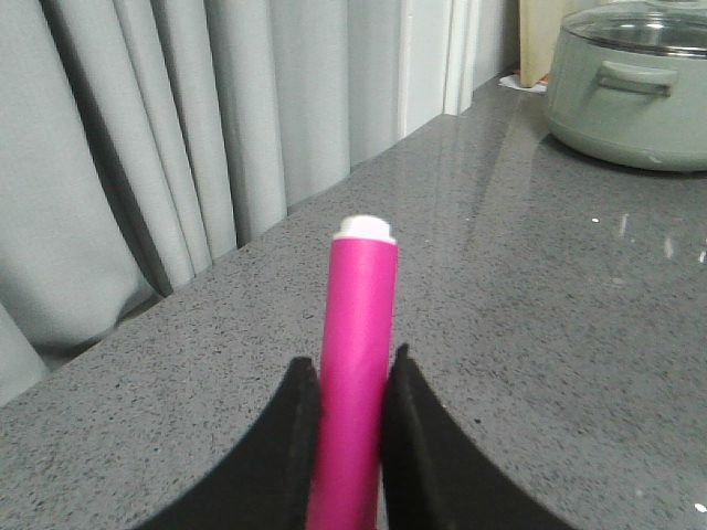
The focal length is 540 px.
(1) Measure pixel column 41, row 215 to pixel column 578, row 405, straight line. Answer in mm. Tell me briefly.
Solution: Straight-line distance, pixel column 41, row 215 to pixel column 578, row 405: 367mm.
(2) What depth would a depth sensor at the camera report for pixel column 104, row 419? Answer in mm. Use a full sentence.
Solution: The depth of pixel column 104, row 419 is 333mm.
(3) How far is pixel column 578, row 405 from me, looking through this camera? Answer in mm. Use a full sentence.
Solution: The camera's distance to pixel column 578, row 405 comes out to 340mm.
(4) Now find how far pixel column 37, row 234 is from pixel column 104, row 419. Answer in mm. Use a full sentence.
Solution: Between pixel column 104, row 419 and pixel column 37, row 234, the distance is 132mm.
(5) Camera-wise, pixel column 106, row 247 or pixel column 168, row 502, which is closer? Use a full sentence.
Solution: For pixel column 106, row 247 versus pixel column 168, row 502, closer to the camera is pixel column 168, row 502.
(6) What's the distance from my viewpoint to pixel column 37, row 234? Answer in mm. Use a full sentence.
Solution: Relative to the camera, pixel column 37, row 234 sits at a depth of 367mm.
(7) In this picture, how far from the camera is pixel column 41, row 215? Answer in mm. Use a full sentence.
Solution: The z-distance from the camera to pixel column 41, row 215 is 365mm.
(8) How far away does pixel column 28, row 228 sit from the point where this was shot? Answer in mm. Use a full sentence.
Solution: Looking through the camera, pixel column 28, row 228 is about 360mm away.
